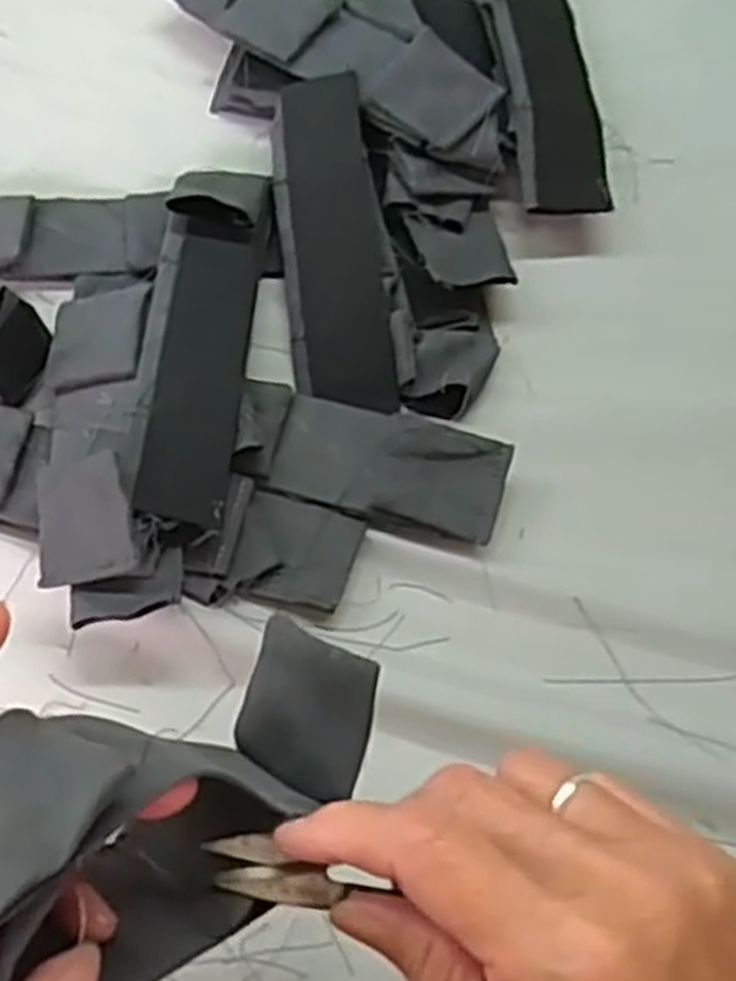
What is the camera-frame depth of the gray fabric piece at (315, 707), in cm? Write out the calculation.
Opposite edges: (330, 643), (286, 784)
Physical span parallel to the image plane ≈ 4.3 cm
Span in the image = √((330 - 286)² + (784 - 643)²) = 148 px
Focal length ≈ 1030 px
Depth = focal length × physical span / span in the image = 1030 × 4.3 / 148 = 29.9 cm
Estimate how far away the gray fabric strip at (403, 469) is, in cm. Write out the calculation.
Opposite edges: (281, 433), (500, 502)
Physical span parallel to the image plane ≈ 9.8 cm
Span in the image = √((500 - 281)² + (502 - 433)²) = 230 px
Depth = focal length × physical span / span in the image = 1030 × 9.8 / 230 = 43.9 cm
